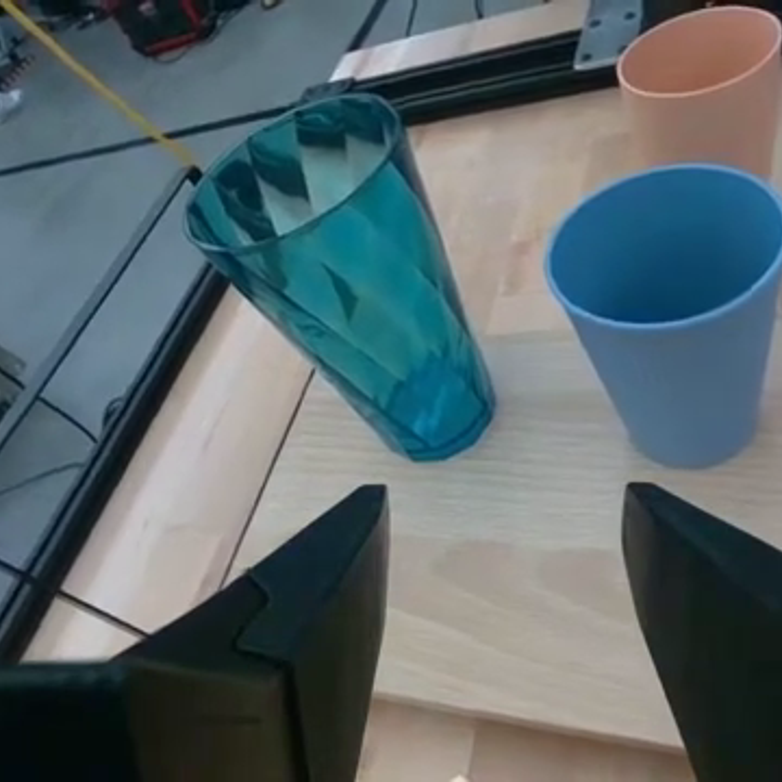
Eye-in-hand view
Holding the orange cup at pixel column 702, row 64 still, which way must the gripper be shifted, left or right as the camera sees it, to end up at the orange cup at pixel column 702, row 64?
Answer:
right
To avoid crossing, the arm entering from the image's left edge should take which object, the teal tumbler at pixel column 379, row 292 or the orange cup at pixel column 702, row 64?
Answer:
the teal tumbler
